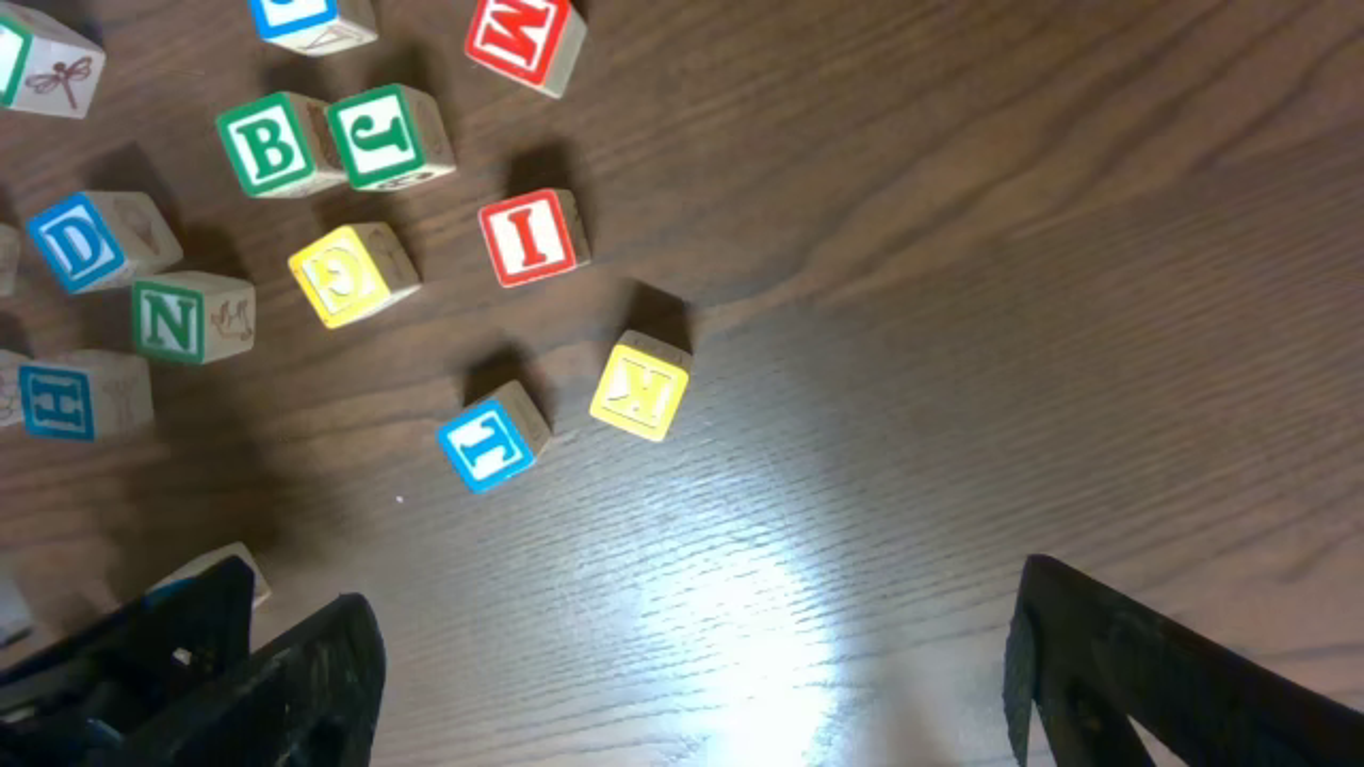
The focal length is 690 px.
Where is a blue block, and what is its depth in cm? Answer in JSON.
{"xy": [77, 246], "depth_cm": 26.3}
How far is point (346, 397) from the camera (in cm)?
30.4
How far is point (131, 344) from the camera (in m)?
0.305
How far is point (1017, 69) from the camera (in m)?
0.254
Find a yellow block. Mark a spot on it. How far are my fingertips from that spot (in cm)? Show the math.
Where the fingertips would meet: pixel (673, 634), depth: about 9.5 cm
Yellow block: pixel (646, 376), depth: about 26.1 cm
Forward = object depth - fingertip depth = 26.1 - 9.5 = 16.6 cm
Right of the fingertips: about -1.1 cm
Down from the fingertips: about -3.6 cm
Distance = sqrt(forward^2 + right^2 + down^2) = sqrt(16.6^2 + (-1.1)^2 + (-3.6)^2) = 17.0 cm
